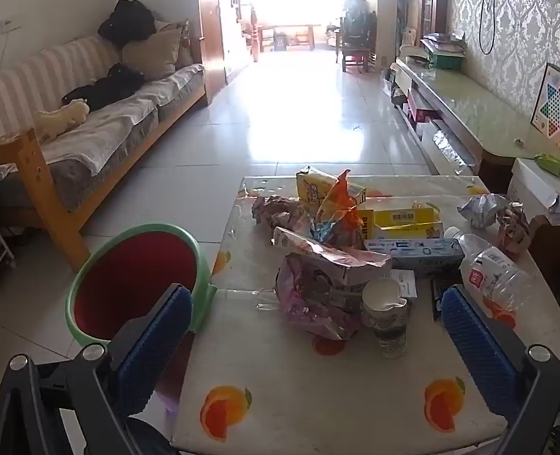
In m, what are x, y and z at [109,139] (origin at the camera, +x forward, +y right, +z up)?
(1.199, -0.776, 0.370)

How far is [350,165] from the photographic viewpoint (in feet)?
5.05

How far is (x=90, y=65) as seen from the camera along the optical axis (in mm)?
1577

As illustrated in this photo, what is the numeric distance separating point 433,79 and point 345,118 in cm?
73.6

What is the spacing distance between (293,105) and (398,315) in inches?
88.81

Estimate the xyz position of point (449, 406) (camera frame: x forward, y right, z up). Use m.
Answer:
(0.271, 0.182, -0.209)

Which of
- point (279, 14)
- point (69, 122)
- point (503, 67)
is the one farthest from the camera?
point (279, 14)

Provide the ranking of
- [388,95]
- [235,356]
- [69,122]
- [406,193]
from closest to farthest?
[235,356]
[406,193]
[69,122]
[388,95]

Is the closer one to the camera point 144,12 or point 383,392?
point 383,392

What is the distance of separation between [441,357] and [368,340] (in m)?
0.10

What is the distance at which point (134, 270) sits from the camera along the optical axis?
536 mm

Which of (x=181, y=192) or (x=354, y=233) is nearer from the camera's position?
(x=354, y=233)

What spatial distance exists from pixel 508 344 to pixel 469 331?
1.7 centimetres

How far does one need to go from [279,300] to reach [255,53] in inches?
168.38

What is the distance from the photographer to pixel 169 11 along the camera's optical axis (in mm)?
2019

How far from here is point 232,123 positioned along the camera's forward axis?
6.885 ft

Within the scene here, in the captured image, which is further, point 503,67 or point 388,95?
point 388,95

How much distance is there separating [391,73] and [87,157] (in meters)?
2.31

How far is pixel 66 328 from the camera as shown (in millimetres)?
878

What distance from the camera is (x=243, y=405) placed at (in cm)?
30.8

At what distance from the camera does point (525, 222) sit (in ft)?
1.33

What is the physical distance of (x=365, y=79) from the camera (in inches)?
111.87

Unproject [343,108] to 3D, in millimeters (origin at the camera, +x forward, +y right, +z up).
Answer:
(2208, 476, 909)
